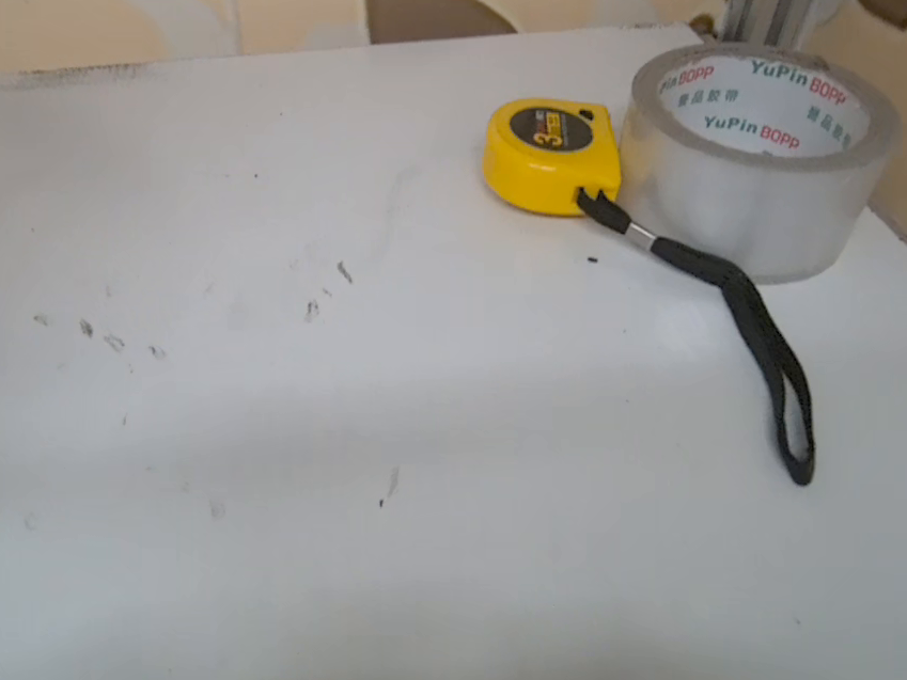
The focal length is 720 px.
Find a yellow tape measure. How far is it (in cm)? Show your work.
Position in the image: (550, 154)
Edges: (484, 151), (619, 163)
Size in the image = sqrt((619 - 484)^2 + (163 - 151)^2) = 136 px
Physical size: about 5.3 cm
Depth = focal length * physical size / size in the image = 720 * 5.3 / 136 = 28.1 cm
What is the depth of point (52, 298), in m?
0.27
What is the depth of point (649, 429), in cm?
22.6
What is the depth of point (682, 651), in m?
0.18
